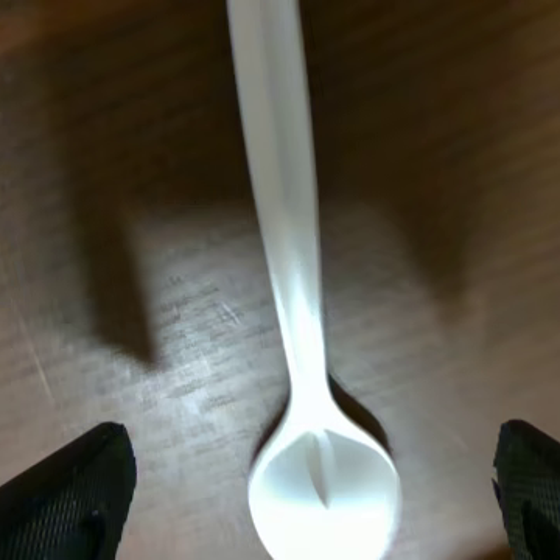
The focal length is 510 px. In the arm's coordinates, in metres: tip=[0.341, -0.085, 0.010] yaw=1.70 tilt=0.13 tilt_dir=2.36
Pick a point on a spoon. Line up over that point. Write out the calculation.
Spoon: at (325, 498)
Where the gripper would land: (294, 399)
Offset right in the picture: about 0.008 m
Offset up in the picture: about -0.030 m
Picture right, in the arm's axes = (cos(yaw), sin(yaw)) = (cos(1.70), sin(1.70)) = (-0.129, 0.992)
Picture up, in the arm's axes = (-sin(yaw), cos(yaw)) = (-0.992, -0.129)
Move = offset right * picture right + offset up * picture up = 0.008 * (-0.129, 0.992) + (-0.030) * (-0.992, -0.129) = (0.029, 0.012) m
Target = tip + move = (0.341, -0.085) + (0.029, 0.012) = (0.370, -0.073) m
Length of the move = sqrt(0.029^2 + 0.012^2) = 0.031 m
Lined up before the move (within 0.02 m)? 0.031 >= 0.02, so no
